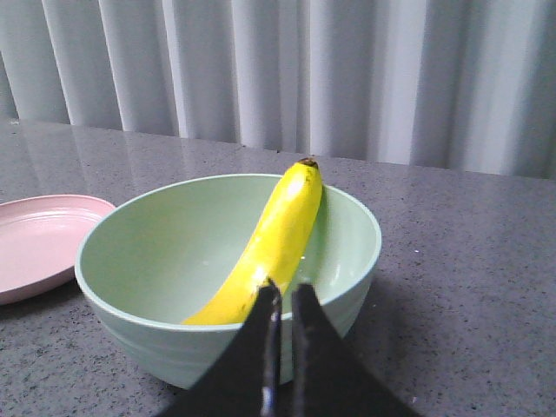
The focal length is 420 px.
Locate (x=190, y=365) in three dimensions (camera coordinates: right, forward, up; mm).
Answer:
(-46, 217, -84)

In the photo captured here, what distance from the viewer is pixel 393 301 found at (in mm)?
360

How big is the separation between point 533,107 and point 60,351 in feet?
1.975

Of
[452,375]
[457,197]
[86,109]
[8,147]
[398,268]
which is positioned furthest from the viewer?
[86,109]

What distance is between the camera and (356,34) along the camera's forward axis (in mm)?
622

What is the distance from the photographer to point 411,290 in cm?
37.3

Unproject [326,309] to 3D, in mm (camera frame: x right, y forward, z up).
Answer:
(23, 216, -56)

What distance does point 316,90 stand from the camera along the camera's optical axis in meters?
0.672

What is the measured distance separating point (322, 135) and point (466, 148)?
0.719 ft

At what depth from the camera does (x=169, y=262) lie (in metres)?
0.349

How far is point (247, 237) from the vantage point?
0.374 meters

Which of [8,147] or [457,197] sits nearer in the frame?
[457,197]

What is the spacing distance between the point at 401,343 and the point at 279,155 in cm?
43.8

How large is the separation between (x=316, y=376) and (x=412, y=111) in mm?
599

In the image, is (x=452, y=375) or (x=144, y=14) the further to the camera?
(x=144, y=14)

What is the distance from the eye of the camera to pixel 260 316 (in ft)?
0.309

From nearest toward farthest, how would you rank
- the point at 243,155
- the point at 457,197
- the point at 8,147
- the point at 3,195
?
the point at 457,197 < the point at 3,195 < the point at 243,155 < the point at 8,147

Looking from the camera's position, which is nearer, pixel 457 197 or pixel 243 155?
pixel 457 197

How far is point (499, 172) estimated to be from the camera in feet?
2.012

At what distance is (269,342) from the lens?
85mm

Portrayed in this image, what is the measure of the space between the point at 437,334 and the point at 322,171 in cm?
35.0

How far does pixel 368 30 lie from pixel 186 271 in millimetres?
451

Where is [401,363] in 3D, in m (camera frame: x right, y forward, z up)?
(0.084, 0.300, -0.115)
